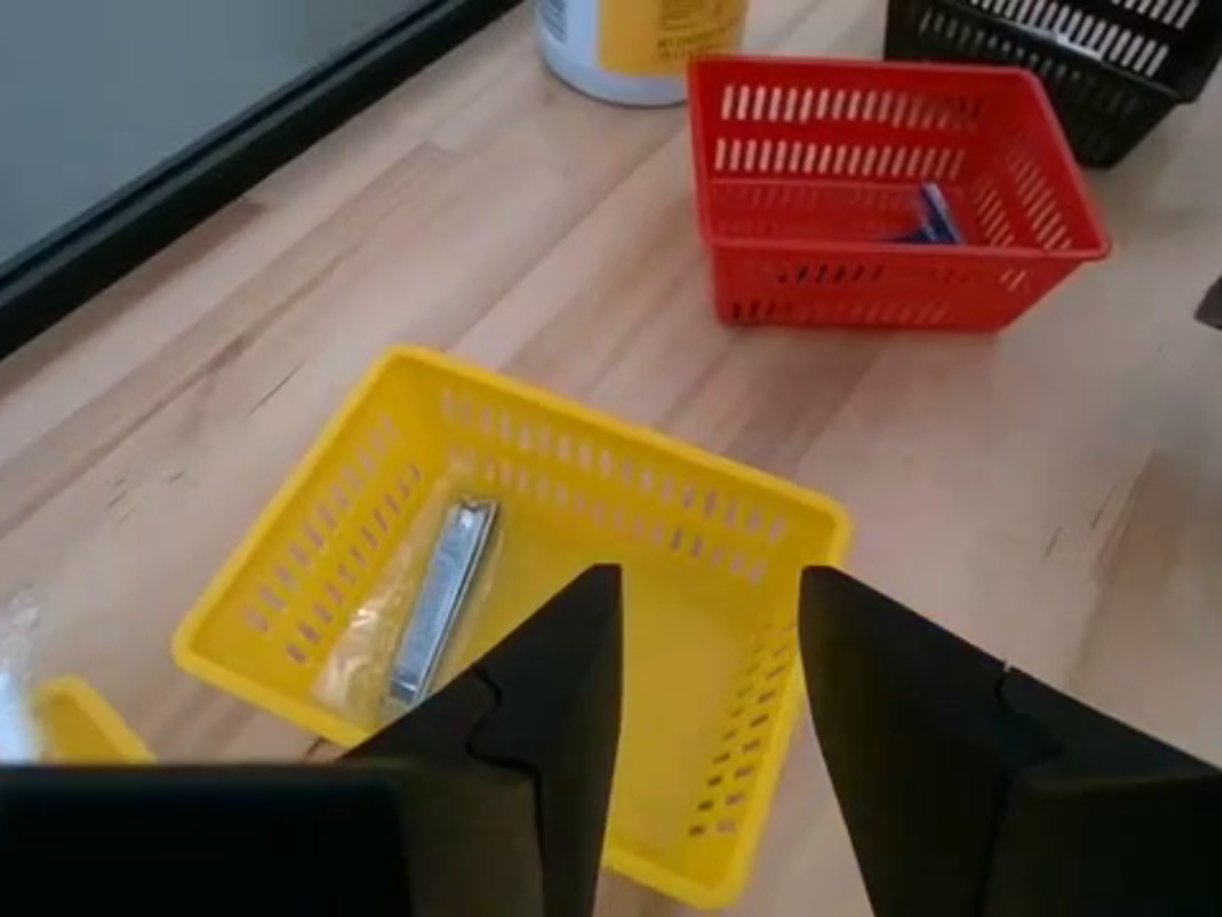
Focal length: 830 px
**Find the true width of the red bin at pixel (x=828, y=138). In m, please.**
Approximately 0.163 meters.

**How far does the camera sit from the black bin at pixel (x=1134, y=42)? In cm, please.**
The black bin at pixel (x=1134, y=42) sits about 44.6 centimeters away.

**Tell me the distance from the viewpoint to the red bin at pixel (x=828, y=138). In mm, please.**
Maybe 373 millimeters.

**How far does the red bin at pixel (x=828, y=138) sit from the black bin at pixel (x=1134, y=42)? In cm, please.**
Looks like 21.5 centimeters.

